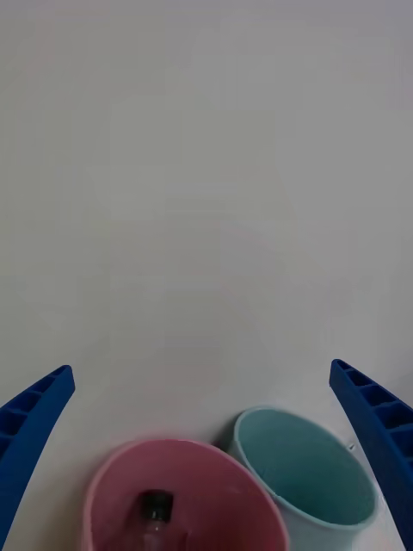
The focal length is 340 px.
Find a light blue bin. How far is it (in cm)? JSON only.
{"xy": [318, 492], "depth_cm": 41.7}
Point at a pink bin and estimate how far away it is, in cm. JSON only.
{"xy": [214, 500], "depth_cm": 33.4}
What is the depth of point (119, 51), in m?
0.19
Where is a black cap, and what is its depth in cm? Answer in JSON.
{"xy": [152, 504], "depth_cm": 31.5}
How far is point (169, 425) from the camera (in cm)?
34.0
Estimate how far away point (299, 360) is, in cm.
45.7
